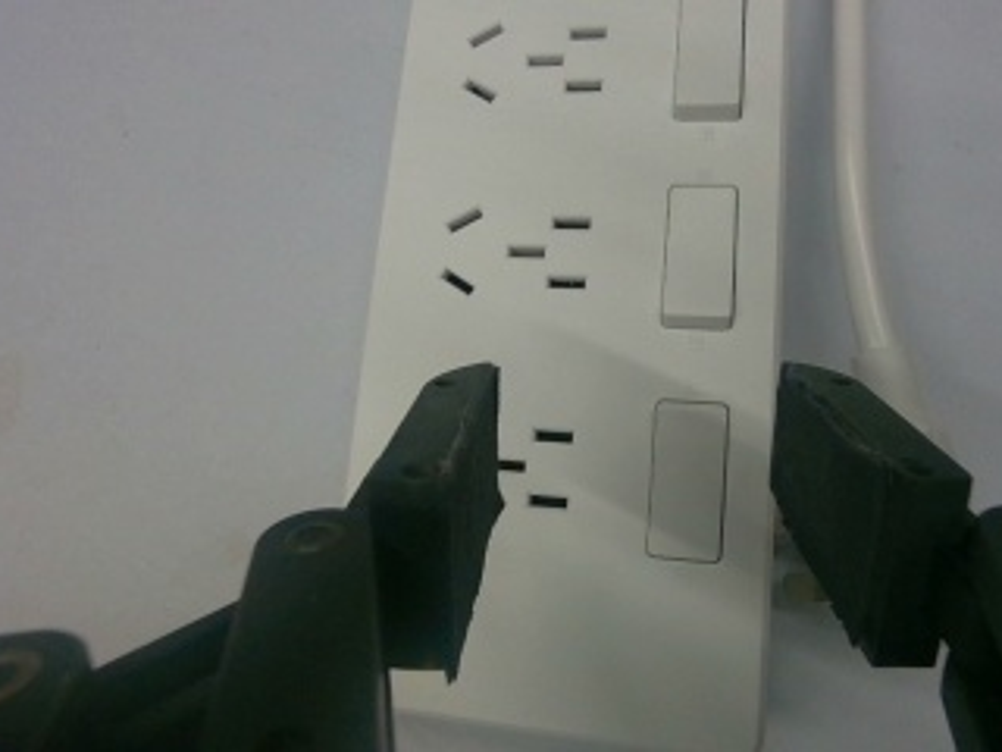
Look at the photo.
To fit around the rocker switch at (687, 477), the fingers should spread 0.014 m.
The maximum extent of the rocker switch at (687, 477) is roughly 0.029 m.
